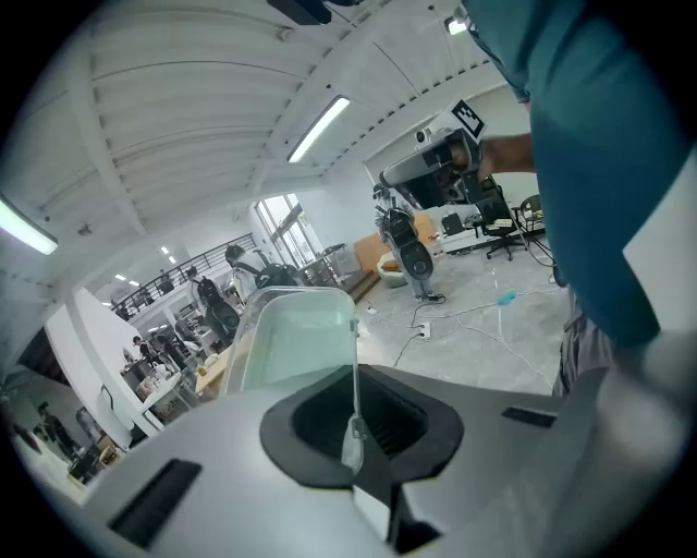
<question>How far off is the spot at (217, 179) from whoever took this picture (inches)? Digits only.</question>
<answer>67.8</answer>
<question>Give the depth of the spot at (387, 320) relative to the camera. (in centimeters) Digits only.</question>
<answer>207.3</answer>
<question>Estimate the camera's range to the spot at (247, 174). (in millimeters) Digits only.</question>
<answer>2070</answer>
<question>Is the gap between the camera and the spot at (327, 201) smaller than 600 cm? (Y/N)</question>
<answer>Y</answer>
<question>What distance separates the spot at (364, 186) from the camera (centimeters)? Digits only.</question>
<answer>322.7</answer>
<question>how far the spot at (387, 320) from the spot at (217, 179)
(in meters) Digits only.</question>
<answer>3.097</answer>
